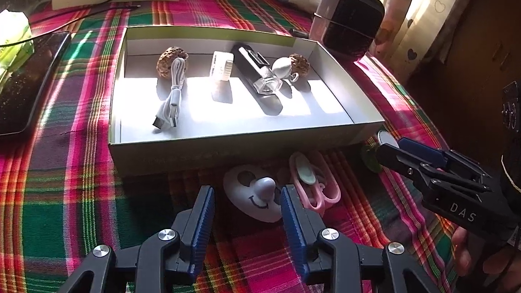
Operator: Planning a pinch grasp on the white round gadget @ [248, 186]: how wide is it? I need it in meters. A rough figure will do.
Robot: 0.03
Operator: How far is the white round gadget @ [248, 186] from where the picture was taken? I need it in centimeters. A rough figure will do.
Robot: 13
